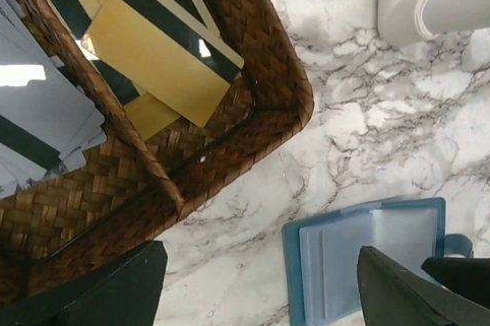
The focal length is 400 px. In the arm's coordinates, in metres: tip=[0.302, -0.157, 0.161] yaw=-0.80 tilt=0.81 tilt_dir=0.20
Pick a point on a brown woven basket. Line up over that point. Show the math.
Brown woven basket: at (23, 244)
Going straight down, the gripper lands at: (160, 193)
Offset right in the image: about -0.084 m
Offset up in the image: about -0.023 m
Image right, in the arm's axes = (cos(yaw), sin(yaw)) = (cos(-0.80), sin(-0.80)) = (0.697, -0.717)
Image up, in the arm's axes = (-sin(yaw), cos(yaw)) = (0.717, 0.697)
Move = offset right * image right + offset up * image up = -0.084 * (0.697, -0.717) + (-0.023) * (0.717, 0.697) = (-0.075, 0.044) m
Goal = tip + move = (0.302, -0.157) + (-0.075, 0.044) = (0.227, -0.113) m
Length of the move = sqrt((-0.075)^2 + 0.044^2) = 0.087 m
Lined up before moving (within 0.02 m)? 0.087 >= 0.02, so no
